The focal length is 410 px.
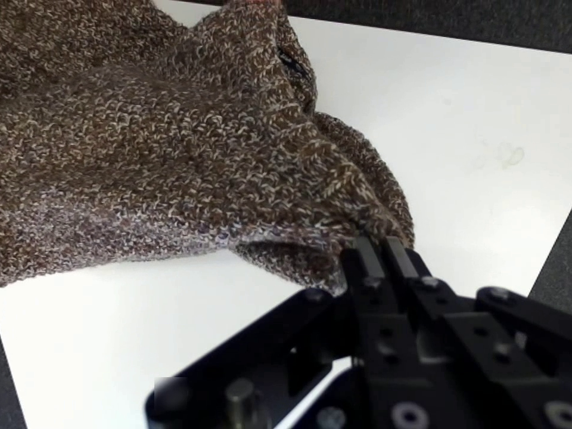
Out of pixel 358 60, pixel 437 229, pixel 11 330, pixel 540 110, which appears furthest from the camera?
pixel 11 330

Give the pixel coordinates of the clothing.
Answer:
(129, 149)

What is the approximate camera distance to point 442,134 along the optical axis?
0.463 m

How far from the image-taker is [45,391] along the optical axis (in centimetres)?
63.6

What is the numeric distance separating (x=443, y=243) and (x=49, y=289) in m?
0.522

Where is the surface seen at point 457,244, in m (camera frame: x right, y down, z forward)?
(0.229, 0.040, 0.538)

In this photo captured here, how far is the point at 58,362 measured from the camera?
1.996 ft

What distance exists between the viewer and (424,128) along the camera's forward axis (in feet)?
1.505

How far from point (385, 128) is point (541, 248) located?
0.949ft

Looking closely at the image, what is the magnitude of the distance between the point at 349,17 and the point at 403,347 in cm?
115.1

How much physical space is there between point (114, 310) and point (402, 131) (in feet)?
1.450

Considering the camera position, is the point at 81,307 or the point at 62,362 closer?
the point at 81,307

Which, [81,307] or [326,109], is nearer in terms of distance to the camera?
[326,109]

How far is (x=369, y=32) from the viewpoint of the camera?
0.410 metres

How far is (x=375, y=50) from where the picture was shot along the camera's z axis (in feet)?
1.369

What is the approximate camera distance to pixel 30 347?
0.593 m

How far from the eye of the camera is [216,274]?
1.784 ft

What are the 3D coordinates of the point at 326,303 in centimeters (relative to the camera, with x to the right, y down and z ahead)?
(1.2, 2.5, 11.6)
